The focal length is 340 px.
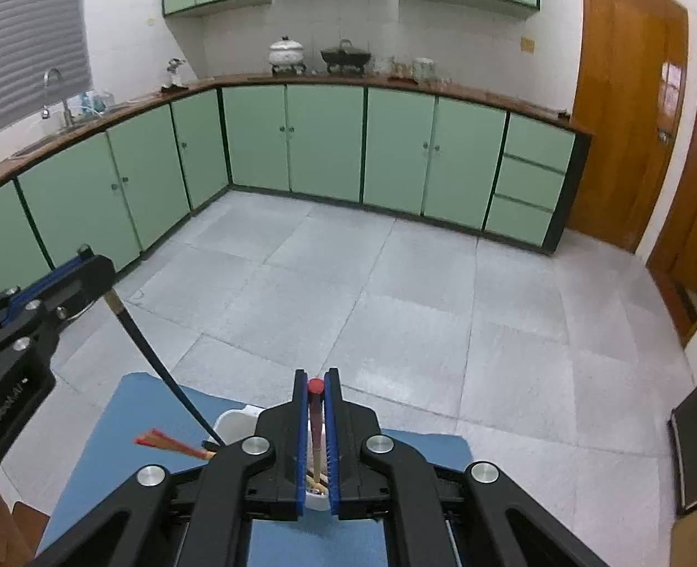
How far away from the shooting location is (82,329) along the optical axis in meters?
1.162

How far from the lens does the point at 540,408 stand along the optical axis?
1.025 meters

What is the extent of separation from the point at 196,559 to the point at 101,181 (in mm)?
1638

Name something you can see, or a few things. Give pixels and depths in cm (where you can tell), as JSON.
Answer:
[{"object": "red-capped chopstick", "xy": [315, 423]}, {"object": "blue-topped counter", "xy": [105, 462], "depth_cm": 35.9}]

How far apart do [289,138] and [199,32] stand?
1379 millimetres

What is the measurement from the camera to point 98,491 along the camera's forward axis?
0.320 metres

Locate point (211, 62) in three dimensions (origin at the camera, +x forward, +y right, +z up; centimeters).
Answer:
(212.8, -103.9, 178.3)

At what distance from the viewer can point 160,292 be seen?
1386mm

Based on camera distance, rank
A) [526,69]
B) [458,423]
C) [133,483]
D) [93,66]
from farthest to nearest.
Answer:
[526,69] → [93,66] → [458,423] → [133,483]

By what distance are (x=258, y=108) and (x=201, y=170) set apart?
514 millimetres

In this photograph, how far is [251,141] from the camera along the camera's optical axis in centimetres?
193.0

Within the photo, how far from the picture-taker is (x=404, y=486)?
0.208ft

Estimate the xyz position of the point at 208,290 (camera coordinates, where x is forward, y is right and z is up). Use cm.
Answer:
(141.2, -61.7, -3.1)

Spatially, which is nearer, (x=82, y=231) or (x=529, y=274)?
(x=82, y=231)

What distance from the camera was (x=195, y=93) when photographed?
1586 millimetres

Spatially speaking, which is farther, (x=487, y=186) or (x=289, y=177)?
(x=289, y=177)

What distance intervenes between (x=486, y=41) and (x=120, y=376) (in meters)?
2.558

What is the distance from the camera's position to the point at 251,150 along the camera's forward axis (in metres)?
1.974
